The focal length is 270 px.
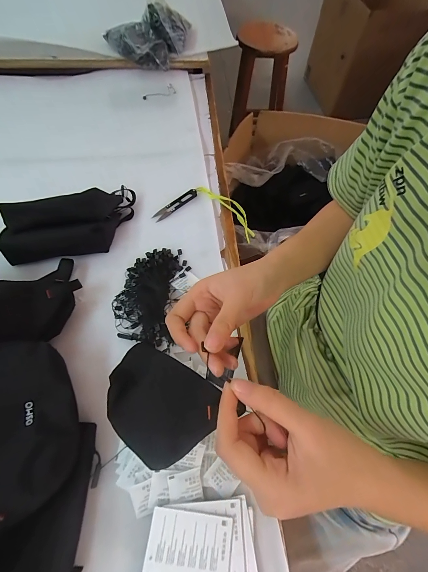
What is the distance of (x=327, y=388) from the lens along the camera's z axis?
0.335m

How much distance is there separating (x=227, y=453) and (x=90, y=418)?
0.884ft

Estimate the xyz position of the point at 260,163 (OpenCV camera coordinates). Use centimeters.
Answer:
(17.9, -47.3, 102.9)

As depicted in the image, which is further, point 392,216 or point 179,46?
point 179,46

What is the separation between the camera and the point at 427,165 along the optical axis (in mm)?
198

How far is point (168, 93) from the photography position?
689 millimetres

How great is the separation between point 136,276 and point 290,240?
266mm

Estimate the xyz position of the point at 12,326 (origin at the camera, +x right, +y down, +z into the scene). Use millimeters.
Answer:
(-262, 52, 371)

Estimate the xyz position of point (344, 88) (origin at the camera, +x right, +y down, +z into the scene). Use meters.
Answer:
(0.854, -1.297, 1.707)

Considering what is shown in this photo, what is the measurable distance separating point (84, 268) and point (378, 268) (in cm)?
43.4

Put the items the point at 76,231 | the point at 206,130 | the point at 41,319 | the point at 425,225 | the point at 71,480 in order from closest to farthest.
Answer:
1. the point at 425,225
2. the point at 71,480
3. the point at 41,319
4. the point at 76,231
5. the point at 206,130

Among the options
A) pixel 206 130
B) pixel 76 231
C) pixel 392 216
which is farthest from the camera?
pixel 206 130

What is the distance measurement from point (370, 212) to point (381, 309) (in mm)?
91

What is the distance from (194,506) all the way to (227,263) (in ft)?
1.122

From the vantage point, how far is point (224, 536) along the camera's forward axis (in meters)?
0.316

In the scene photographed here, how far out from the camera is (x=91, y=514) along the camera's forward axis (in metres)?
0.335

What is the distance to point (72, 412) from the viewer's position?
34.2 centimetres

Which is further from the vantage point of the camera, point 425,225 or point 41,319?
point 41,319

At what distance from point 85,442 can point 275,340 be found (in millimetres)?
306

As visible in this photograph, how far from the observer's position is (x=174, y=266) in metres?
0.475

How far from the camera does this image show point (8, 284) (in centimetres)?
37.2

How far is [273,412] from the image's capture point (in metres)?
0.190

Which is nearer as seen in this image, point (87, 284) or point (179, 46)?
point (87, 284)
